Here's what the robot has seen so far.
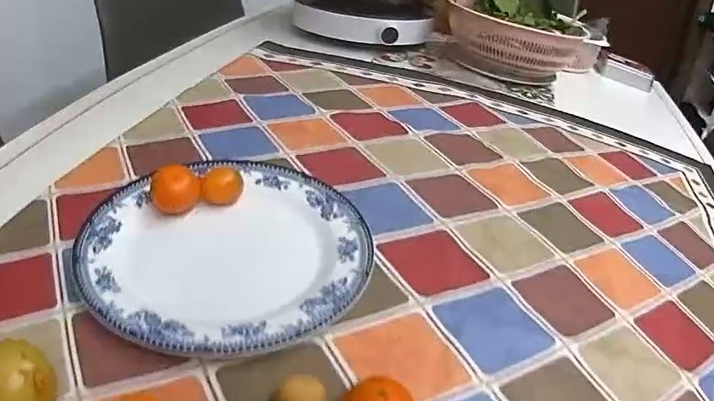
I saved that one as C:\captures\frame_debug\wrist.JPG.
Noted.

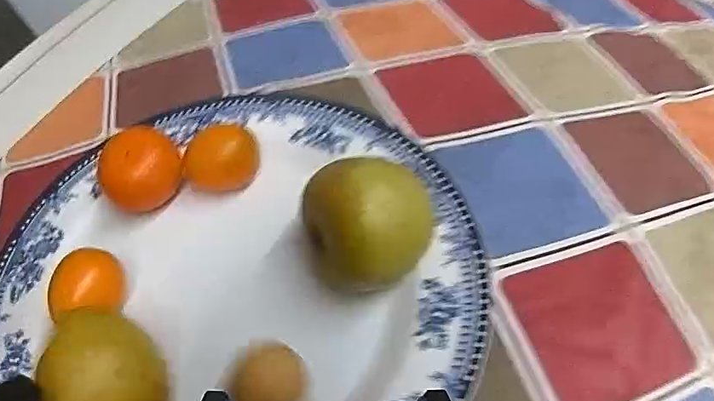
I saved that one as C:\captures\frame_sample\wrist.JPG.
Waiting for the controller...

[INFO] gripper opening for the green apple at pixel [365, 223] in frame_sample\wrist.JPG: 4.4 cm
